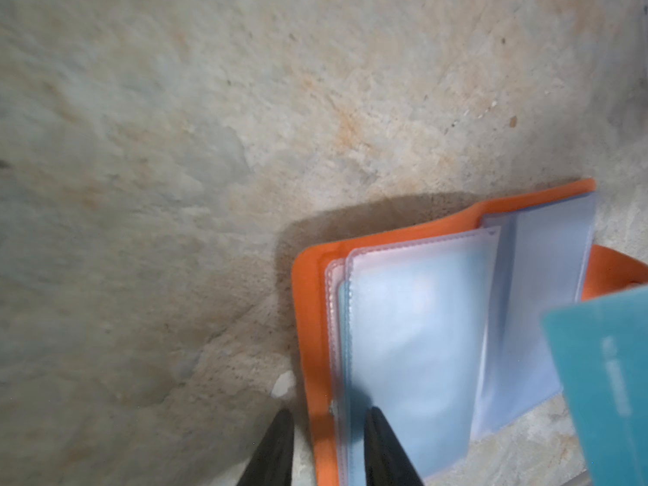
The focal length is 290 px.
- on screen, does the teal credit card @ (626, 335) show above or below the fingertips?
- Above
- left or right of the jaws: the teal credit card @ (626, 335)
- Right
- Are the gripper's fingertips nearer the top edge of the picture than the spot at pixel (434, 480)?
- Yes
